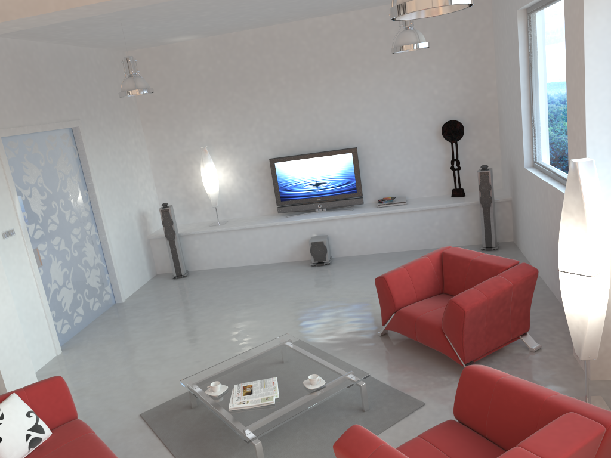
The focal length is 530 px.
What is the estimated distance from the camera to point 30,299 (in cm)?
570

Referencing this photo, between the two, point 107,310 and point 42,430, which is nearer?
point 42,430

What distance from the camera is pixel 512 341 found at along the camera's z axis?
460 centimetres

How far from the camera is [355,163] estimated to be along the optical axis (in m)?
7.97

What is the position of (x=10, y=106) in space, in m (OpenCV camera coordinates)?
(-3.18, -1.32, 5.70)

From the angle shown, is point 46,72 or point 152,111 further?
point 152,111

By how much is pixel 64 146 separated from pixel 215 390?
4177 millimetres

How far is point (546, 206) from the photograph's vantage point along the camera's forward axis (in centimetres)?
556

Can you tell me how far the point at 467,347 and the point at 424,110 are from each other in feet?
14.8

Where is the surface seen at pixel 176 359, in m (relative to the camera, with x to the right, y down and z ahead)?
(-1.33, 1.35, 5.46)

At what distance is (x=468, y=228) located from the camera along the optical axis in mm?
7602

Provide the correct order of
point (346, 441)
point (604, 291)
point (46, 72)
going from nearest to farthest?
point (346, 441) < point (604, 291) < point (46, 72)

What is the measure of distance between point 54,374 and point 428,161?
18.8 ft

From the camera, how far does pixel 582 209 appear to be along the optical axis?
3.30 meters

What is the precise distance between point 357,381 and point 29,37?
5.16m

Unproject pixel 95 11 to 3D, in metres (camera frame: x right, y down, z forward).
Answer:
(-1.65, -1.71, 4.15)

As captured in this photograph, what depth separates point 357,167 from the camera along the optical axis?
798 cm

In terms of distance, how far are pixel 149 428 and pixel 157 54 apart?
5.96m

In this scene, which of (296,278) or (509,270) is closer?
(509,270)

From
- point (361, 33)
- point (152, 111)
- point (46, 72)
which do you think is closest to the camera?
point (46, 72)

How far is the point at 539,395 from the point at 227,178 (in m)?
6.54

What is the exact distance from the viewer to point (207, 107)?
8339 mm

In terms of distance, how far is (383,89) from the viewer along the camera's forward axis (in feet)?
25.8
